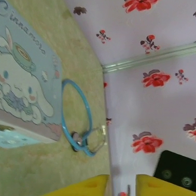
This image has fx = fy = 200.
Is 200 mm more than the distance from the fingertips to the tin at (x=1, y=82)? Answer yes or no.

Yes

